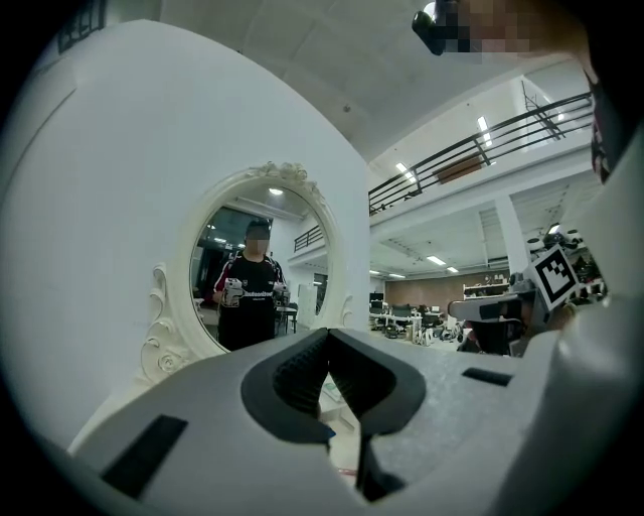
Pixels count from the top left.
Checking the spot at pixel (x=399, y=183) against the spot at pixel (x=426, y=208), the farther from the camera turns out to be the spot at pixel (x=399, y=183).
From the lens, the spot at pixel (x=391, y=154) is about 3.76 m away.
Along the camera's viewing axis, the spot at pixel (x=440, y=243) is 3.26 m out.
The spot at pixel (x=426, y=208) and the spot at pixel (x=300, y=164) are 2.45 m apart.
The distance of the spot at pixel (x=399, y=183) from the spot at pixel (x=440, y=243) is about 1.82 m.
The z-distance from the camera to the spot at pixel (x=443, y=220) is 2.06 m.
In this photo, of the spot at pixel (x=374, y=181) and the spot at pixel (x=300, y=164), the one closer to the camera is the spot at pixel (x=300, y=164).
